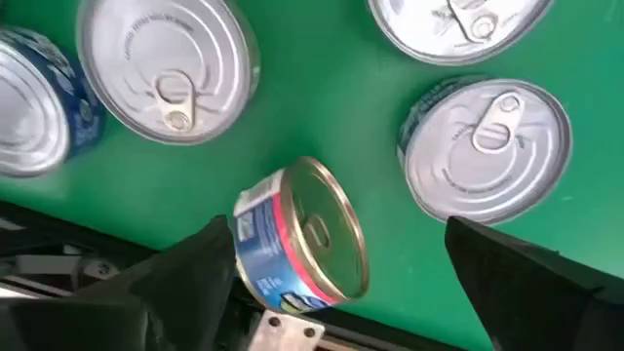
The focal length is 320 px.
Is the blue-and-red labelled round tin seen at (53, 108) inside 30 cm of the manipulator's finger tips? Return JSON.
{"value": true}
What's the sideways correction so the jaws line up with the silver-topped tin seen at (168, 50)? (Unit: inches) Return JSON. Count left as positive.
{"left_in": 3.2}
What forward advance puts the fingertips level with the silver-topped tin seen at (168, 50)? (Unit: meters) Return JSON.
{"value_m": 0.065}
